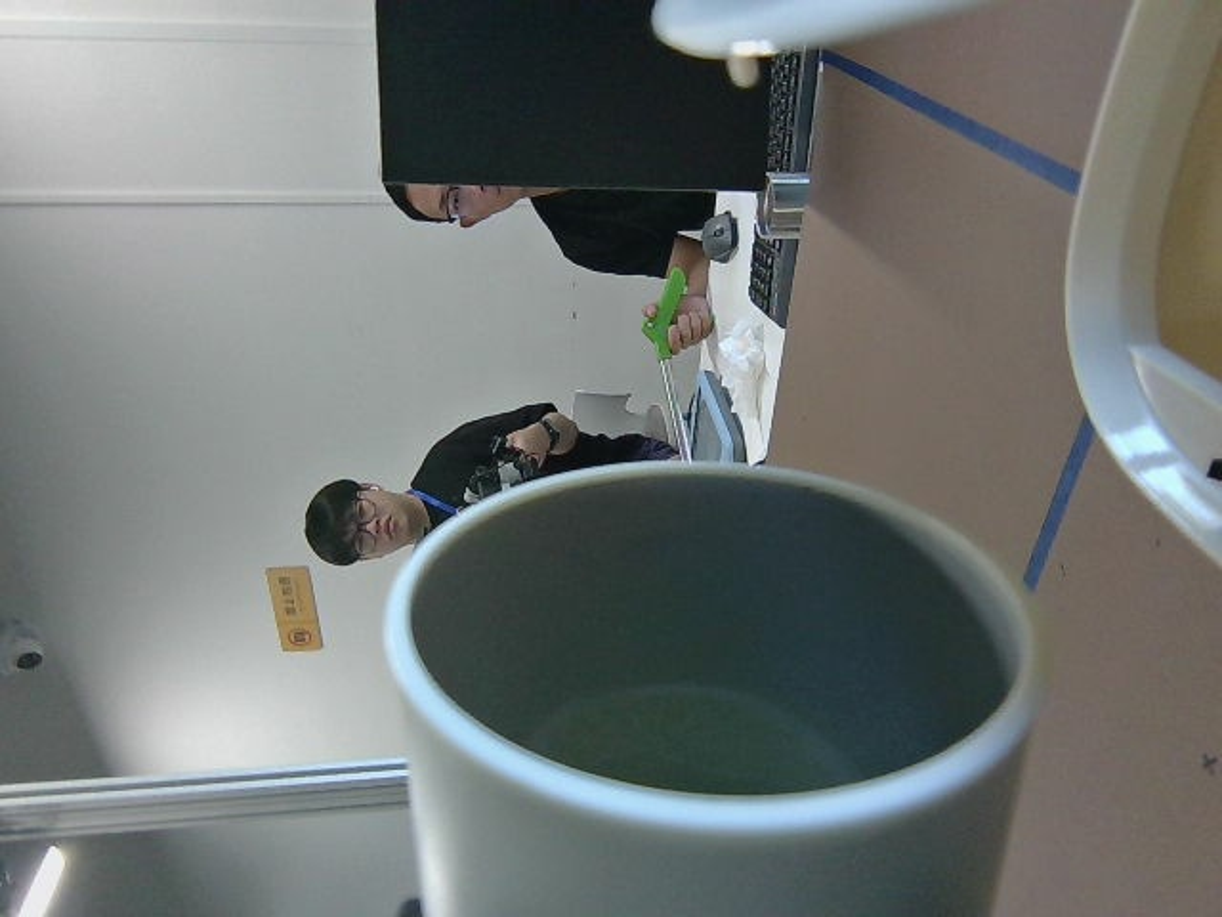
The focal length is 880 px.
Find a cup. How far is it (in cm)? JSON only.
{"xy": [711, 688], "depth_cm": 15.8}
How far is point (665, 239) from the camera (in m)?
1.710
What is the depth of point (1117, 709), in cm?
38.1
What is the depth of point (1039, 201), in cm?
42.5
